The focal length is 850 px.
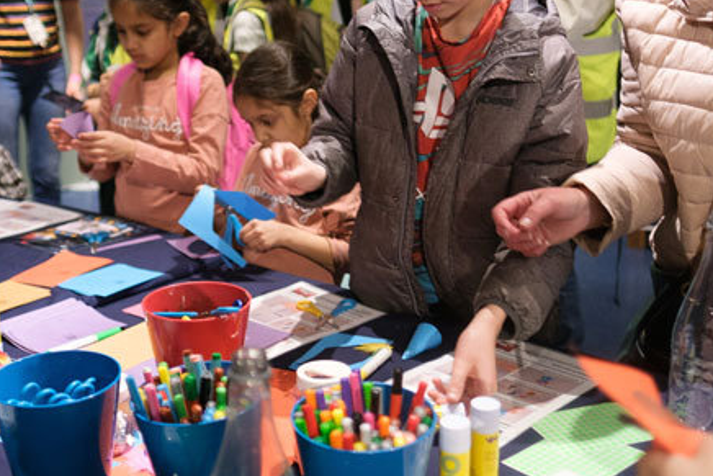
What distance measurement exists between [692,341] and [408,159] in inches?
24.0

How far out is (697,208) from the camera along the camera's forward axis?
4.94ft

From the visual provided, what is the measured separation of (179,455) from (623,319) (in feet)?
11.3

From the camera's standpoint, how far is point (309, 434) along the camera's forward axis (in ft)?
3.32

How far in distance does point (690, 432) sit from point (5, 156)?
10.8ft

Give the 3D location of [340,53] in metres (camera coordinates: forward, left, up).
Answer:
(1.74, 0.03, 0.39)

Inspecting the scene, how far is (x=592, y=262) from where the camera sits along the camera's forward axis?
194 inches

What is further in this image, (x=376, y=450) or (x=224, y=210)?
(x=224, y=210)

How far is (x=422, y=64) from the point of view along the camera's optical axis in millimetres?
1664

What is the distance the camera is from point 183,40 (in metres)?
3.01

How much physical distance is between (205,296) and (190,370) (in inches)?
14.4

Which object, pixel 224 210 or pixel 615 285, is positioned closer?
pixel 224 210

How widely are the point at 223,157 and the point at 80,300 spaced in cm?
101

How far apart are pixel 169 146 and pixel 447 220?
1.35 meters

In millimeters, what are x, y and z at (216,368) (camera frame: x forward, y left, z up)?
(1100, 181, -168)

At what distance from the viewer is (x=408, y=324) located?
1.64 meters

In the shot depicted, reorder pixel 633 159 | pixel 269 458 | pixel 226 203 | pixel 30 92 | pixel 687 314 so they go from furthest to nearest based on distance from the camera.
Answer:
pixel 30 92
pixel 226 203
pixel 633 159
pixel 687 314
pixel 269 458

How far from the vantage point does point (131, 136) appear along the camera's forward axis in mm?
2797

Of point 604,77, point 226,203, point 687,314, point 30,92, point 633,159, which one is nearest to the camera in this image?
point 687,314

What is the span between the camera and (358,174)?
1755 millimetres

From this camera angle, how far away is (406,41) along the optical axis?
1617 millimetres

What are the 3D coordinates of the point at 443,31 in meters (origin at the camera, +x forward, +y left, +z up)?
(1.64, -0.17, 0.40)
